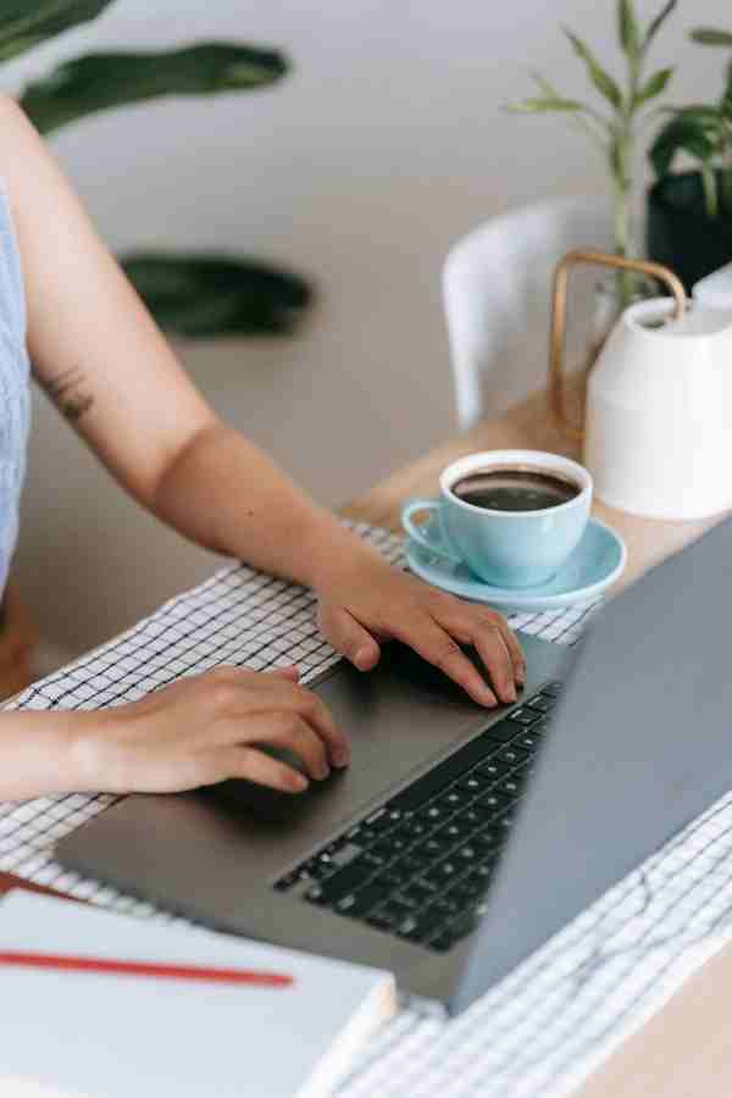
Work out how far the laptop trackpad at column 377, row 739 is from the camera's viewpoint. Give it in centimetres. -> about 173.7 cm
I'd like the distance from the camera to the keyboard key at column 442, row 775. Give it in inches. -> about 66.2 in
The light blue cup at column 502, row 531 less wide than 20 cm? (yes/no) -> yes
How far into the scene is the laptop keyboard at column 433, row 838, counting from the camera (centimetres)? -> about 160.4 cm
